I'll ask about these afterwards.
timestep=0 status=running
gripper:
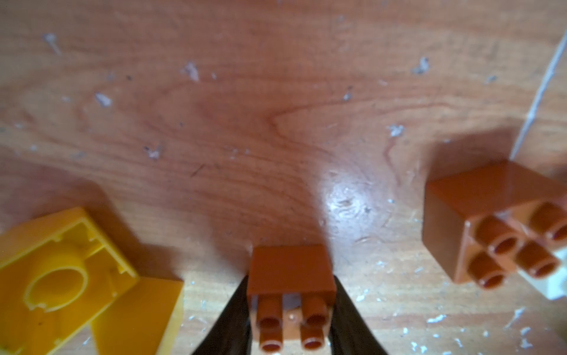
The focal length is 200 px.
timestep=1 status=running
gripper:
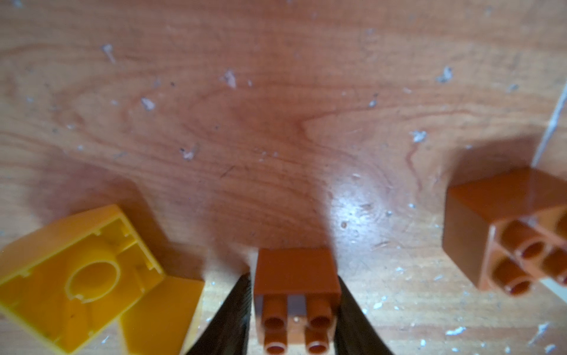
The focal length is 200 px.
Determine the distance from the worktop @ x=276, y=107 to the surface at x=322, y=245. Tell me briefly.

Just about 2.3 inches.

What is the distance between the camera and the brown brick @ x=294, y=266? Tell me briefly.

Approximately 3.1 inches.

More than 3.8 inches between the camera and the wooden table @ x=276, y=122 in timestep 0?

no

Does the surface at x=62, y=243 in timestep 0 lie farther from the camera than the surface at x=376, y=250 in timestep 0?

no

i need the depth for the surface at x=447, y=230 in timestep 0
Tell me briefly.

I'd say 2.8 inches.

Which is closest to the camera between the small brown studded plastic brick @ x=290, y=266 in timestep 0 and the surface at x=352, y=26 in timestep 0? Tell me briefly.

the surface at x=352, y=26 in timestep 0

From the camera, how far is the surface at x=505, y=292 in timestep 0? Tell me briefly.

It's about 4.4 inches away.

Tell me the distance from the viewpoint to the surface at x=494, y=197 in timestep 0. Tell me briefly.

2.5 inches.

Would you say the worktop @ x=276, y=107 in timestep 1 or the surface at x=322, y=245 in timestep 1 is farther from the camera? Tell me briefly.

The surface at x=322, y=245 in timestep 1 is the farther one.

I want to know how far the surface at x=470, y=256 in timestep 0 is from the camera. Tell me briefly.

Its depth is about 2.7 inches.

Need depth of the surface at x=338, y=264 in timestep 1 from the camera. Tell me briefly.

That's 3.6 inches.

